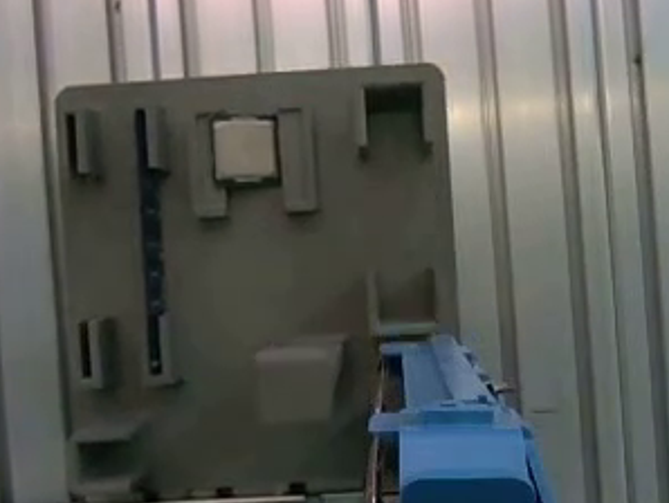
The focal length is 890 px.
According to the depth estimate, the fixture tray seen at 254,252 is 19 inches from the camera.
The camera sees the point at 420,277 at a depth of 18 inches.
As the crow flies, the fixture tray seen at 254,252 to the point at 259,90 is 3 inches.
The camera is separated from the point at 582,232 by 19 inches.
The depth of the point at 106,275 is 19 inches.
